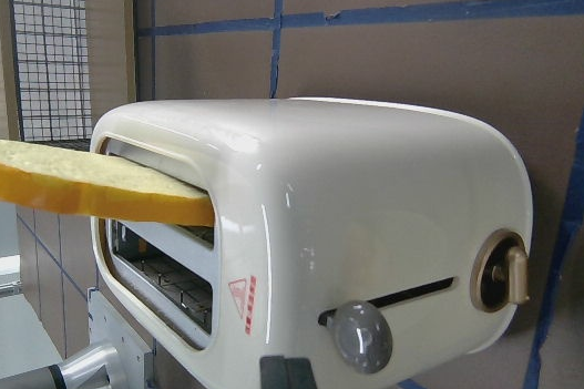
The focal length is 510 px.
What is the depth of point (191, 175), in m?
0.231
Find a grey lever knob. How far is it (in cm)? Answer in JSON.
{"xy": [359, 328], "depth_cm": 16.9}
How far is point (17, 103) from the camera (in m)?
0.580
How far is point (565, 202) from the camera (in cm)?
25.1
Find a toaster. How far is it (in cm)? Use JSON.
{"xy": [364, 248], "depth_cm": 18.8}
